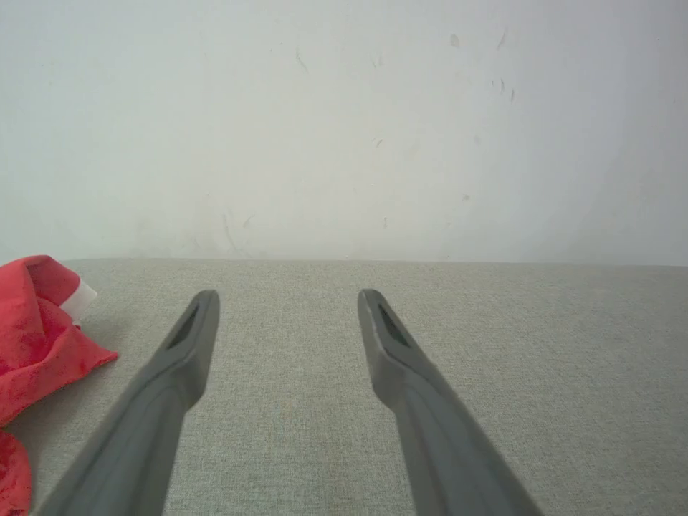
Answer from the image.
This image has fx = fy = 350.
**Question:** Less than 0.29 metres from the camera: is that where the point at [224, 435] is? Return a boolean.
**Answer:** True

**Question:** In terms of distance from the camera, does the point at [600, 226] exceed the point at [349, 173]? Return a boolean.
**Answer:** True

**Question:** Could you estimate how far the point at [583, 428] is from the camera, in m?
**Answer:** 0.254 metres or so.

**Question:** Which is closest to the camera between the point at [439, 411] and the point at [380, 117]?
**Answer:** Closer: the point at [439, 411]

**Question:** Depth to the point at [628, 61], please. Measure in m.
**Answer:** 0.504 metres or so.

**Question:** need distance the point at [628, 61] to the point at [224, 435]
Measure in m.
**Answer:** It comes to 0.668 metres.

